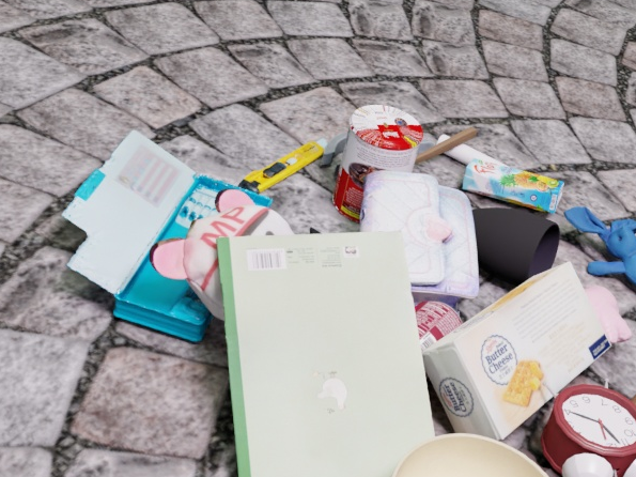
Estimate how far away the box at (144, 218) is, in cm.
102.6
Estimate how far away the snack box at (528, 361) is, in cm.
98.1
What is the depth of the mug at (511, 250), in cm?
115.0
